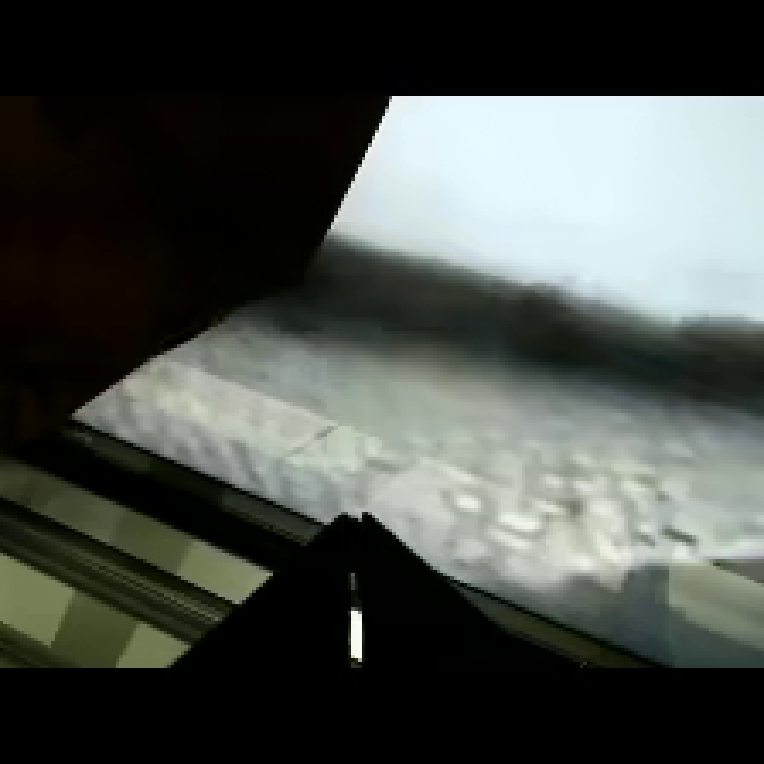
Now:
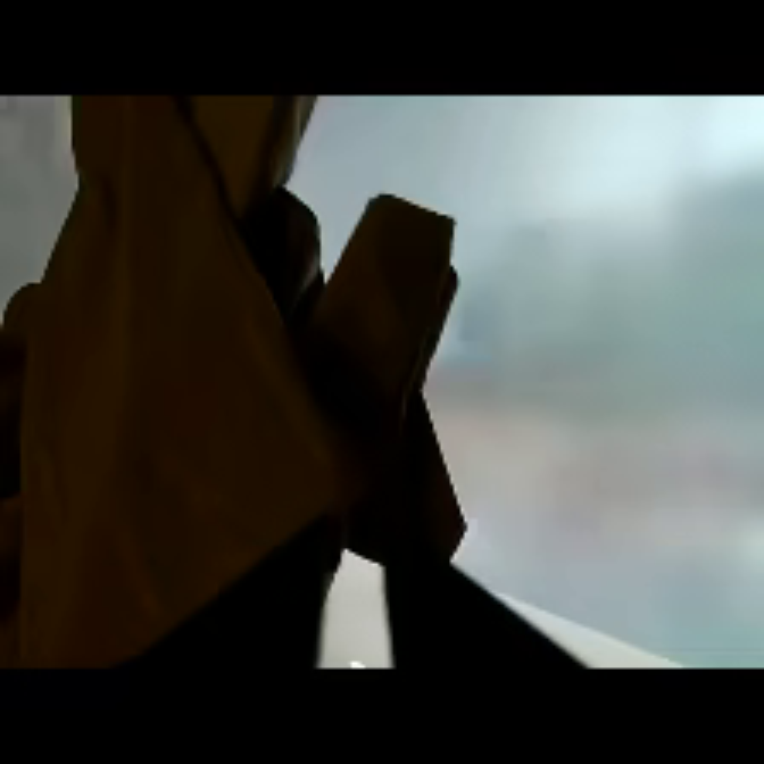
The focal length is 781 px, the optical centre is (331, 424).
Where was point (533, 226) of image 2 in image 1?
out of view
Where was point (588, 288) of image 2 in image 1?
out of view
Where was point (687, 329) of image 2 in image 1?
out of view
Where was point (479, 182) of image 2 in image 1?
out of view
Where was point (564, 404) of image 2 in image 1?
out of view
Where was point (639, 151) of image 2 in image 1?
out of view
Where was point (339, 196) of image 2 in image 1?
out of view
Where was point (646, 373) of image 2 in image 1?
out of view
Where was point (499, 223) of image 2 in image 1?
out of view
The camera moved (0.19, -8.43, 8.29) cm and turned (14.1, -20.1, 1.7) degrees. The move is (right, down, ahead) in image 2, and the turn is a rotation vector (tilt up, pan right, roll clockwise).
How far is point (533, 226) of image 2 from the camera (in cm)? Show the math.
In image 1: out of view, so can't triangulate
Estimated depth ≈ 25.7 cm
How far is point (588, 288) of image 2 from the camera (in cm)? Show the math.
In image 1: out of view, so can't triangulate
Estimated depth ≈ 24.7 cm
